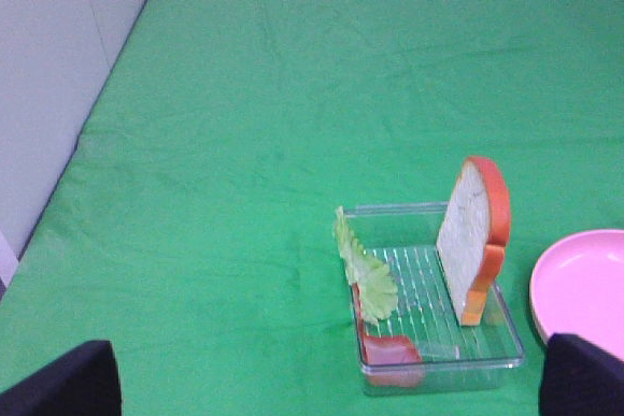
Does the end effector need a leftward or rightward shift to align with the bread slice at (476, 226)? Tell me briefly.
Going by the photo, right.
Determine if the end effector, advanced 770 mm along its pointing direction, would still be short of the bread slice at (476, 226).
No
